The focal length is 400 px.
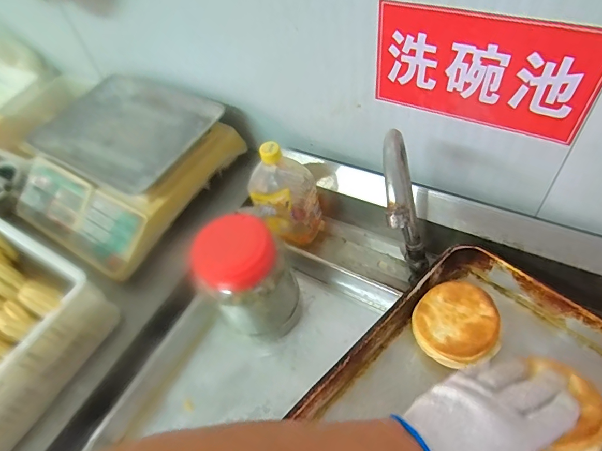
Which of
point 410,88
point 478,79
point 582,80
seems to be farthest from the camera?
point 410,88

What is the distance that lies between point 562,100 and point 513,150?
90mm

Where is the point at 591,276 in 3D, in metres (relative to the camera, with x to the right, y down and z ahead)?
(0.392, 0.070, 0.551)

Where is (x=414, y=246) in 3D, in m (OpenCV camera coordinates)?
(0.172, 0.033, 0.617)

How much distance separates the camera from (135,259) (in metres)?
0.709

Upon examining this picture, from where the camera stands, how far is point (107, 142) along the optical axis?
80.3 centimetres

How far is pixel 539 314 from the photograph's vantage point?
553 millimetres

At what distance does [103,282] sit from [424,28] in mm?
643

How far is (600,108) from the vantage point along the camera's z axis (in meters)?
0.453

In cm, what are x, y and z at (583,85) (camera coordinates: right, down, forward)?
(30.8, -15.3, 44.6)

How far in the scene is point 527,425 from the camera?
1.174 feet

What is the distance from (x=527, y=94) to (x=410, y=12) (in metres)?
0.172

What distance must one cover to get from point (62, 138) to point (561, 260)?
934 millimetres

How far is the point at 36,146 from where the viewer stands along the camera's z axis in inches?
34.04

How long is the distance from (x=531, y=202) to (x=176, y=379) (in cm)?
59.5

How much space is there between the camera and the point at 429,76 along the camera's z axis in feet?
1.747

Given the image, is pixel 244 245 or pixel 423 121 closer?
pixel 244 245

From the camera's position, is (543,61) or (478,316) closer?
(543,61)

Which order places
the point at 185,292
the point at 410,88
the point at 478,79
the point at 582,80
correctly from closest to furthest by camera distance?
1. the point at 582,80
2. the point at 478,79
3. the point at 410,88
4. the point at 185,292

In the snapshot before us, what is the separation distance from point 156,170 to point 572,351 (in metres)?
0.694

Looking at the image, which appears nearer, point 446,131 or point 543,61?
point 543,61

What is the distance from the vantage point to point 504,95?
49.8 centimetres

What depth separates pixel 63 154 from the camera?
0.820 meters
